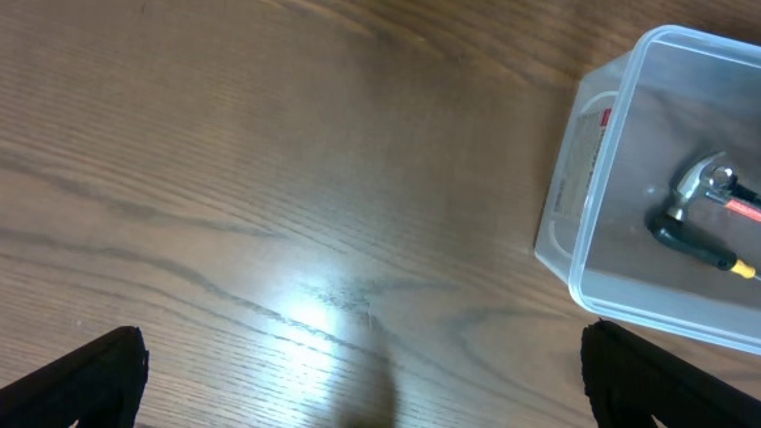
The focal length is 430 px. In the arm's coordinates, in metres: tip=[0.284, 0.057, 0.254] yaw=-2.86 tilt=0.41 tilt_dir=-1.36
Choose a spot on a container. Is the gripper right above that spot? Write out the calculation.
Container: pixel (690, 98)
Where the gripper would land: (367, 217)
Gap right in the image ≈ 0.272 m
Gap up in the image ≈ 0.101 m
Image right, in the arm's axes = (cos(yaw), sin(yaw)) = (cos(-2.86), sin(-2.86)) = (-0.961, -0.278)
Image up, in the arm's axes = (-sin(yaw), cos(yaw)) = (0.278, -0.961)
Move = gap right · image right + gap up · image up = 0.272 · (-0.961, -0.278) + 0.101 · (0.278, -0.961) = (-0.233, -0.173) m
Target = tip + move = (0.284, 0.057) + (-0.233, -0.173) = (0.051, -0.116) m
Length of the move = √((-0.233)² + (-0.173)²) = 0.290 m
Lined up (within 0.02 m)? 0.290 ≥ 0.02, so no
